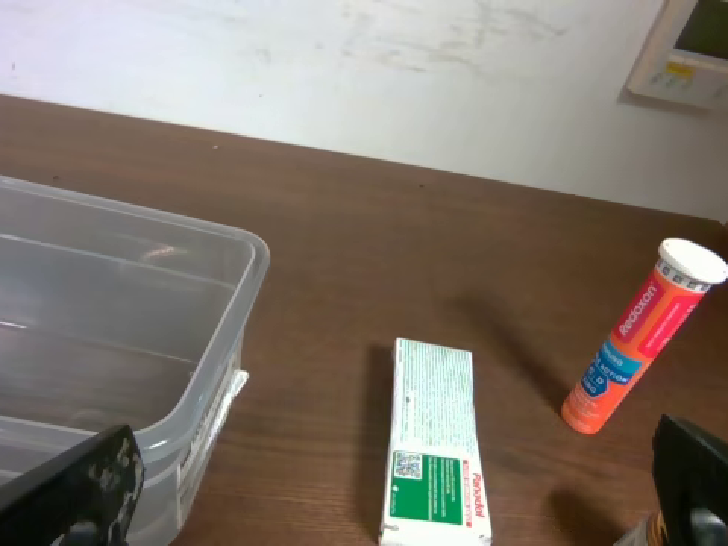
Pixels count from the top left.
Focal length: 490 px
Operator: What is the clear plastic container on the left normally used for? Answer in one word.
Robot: Storage
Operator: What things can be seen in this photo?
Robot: A clear plastic container, a Panadol box, an orange Redoxon tube, part of another object at the bottom right, and a wall-mounted device are in view around a brown table, along with dark gripper fingers.
Operator: Straight-line distance, the box at pixel (x=436, y=440) to point (x=232, y=407)? I need it in inches.
Robot: Around 4.6in
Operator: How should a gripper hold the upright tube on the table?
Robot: Gently, around its middle
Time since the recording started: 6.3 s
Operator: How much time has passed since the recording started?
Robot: 6.3 seconds have passed since the recording started.
